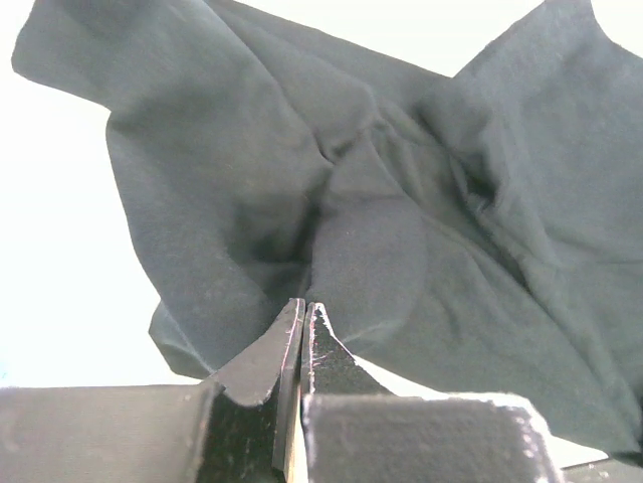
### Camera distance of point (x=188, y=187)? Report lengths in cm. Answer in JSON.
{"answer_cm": 20.8}

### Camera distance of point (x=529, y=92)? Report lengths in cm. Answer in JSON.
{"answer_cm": 24.0}

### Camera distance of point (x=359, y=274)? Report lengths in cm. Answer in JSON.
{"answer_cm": 20.4}

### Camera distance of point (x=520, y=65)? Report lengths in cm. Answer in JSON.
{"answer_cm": 23.5}

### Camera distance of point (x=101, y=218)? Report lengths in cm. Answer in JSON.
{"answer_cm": 22.5}

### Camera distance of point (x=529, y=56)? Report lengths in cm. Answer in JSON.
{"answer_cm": 23.6}

